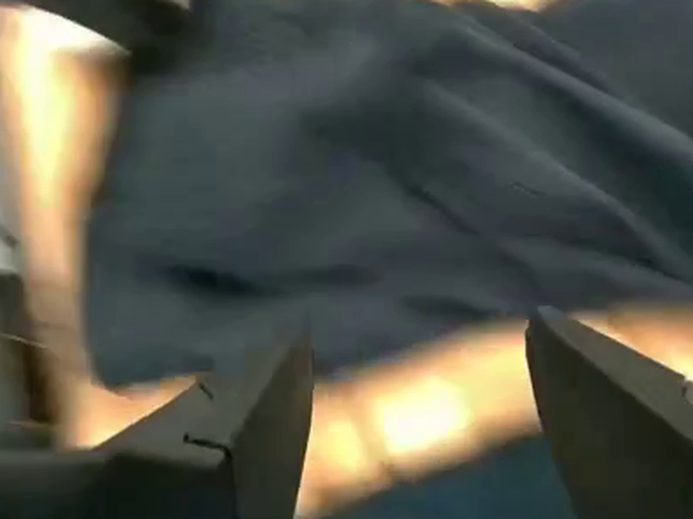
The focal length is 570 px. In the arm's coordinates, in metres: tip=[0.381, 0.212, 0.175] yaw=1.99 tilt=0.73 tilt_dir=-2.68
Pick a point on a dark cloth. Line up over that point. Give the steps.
Dark cloth: at (409, 166)
Where the gripper would land: (414, 413)
Gap right in the picture ≈ -0.001 m
Gap up in the picture ≈ 0.128 m
Picture right, in the arm's axes = (cos(yaw), sin(yaw)) = (cos(1.99), sin(1.99)) = (-0.407, 0.913)
Picture up, in the arm's axes = (-sin(yaw), cos(yaw)) = (-0.913, -0.407)
Move = gap right × picture right + gap up × picture up = -0.001 × (-0.407, 0.913) + 0.128 × (-0.913, -0.407) = (-0.116, -0.053) m
Target = tip + move = (0.381, 0.212) + (-0.116, -0.053) = (0.265, 0.159) m
Distance to move = √((-0.116)² + (-0.053)²) = 0.128 m
Lined up already (within 0.02 m)? 0.128 ≥ 0.02, so no
